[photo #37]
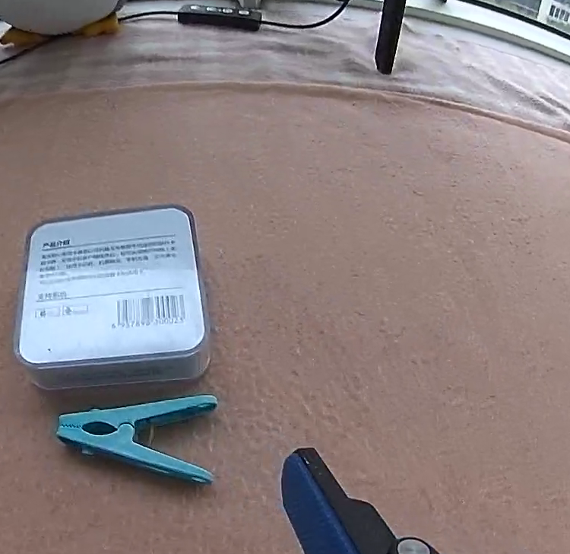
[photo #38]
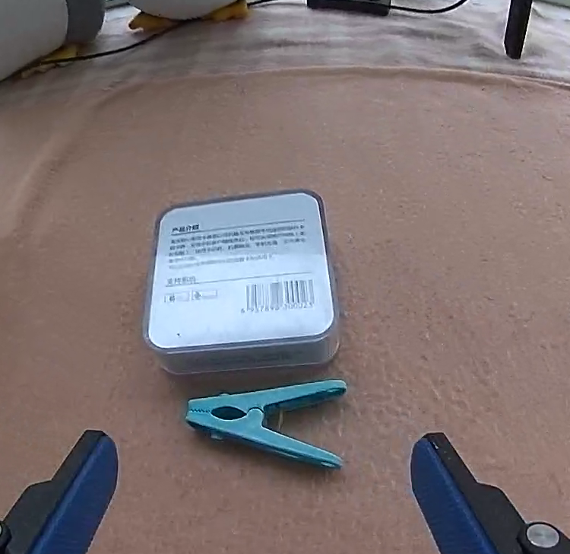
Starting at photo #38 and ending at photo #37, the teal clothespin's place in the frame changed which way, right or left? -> left
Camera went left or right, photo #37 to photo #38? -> left
